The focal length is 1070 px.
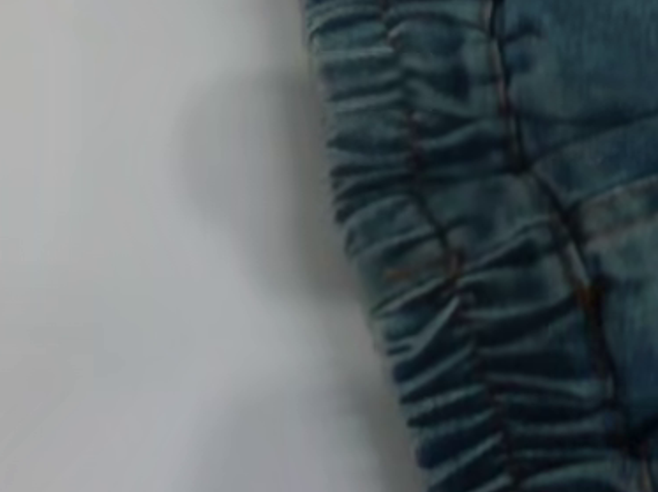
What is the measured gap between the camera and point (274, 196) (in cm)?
25.6

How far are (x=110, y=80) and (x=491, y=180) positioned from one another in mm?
96

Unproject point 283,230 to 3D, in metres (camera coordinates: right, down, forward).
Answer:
(-0.011, -0.004, 0.254)

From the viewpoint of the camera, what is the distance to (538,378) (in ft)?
0.780

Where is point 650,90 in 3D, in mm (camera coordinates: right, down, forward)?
(75, -37, 256)

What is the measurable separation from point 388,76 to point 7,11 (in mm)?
97

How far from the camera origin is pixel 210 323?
0.247 metres

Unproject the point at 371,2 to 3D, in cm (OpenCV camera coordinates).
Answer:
(1.0, -5.9, 26.2)

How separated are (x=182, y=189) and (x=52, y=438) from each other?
65 millimetres

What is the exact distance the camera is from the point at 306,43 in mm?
267

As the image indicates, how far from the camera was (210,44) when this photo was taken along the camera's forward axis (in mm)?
267

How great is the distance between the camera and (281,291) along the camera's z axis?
9.82 inches

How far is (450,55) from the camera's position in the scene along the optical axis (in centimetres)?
25.9

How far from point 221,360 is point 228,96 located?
0.066 meters

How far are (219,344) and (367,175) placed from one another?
0.052 meters

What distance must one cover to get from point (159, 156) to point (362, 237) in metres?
0.054

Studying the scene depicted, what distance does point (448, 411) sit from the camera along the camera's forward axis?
0.779 feet

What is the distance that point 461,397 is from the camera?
238 mm
